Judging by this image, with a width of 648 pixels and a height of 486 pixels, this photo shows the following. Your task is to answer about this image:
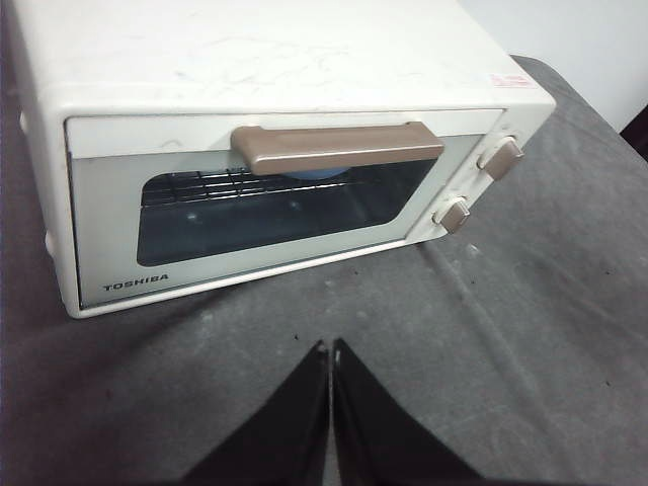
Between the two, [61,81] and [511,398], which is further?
[511,398]

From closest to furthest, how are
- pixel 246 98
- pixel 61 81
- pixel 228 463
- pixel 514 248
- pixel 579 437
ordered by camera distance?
pixel 228 463 → pixel 61 81 → pixel 246 98 → pixel 579 437 → pixel 514 248

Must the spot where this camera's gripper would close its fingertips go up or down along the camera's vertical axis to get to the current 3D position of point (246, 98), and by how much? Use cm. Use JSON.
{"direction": "up", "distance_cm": 10.3}

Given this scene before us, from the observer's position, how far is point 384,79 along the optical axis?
0.951 feet

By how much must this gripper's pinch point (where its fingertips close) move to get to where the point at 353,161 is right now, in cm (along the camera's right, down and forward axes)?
(1.2, -7.7, 14.2)

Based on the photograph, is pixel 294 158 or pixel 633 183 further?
pixel 633 183

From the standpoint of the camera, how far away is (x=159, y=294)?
0.338 metres

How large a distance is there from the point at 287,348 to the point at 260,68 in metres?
0.224

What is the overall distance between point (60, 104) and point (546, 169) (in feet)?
2.363

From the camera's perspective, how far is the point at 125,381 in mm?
319

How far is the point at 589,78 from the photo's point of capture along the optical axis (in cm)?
121.5

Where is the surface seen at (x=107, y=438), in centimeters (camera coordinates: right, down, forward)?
(-14.2, 12.4, 29.4)

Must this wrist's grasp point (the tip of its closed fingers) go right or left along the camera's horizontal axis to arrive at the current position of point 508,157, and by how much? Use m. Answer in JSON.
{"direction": "right", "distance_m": 0.142}

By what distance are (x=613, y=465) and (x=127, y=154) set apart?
48.4 cm

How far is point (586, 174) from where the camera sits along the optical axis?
0.784 meters

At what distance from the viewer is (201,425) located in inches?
12.56

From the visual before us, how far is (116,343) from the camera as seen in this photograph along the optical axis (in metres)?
0.333

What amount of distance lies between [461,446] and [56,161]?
0.356 m

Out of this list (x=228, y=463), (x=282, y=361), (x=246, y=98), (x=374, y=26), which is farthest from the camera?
(x=282, y=361)

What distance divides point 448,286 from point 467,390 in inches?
4.56

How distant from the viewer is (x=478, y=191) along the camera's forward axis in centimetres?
43.0

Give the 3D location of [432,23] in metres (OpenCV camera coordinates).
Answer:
(0.082, -0.178, 0.374)

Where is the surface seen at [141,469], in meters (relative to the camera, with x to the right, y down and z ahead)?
(-0.120, 0.142, 0.290)

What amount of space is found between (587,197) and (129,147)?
0.720 m

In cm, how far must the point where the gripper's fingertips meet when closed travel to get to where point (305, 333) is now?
27.7

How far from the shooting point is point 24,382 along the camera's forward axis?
0.974ft

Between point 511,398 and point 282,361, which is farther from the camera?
point 511,398
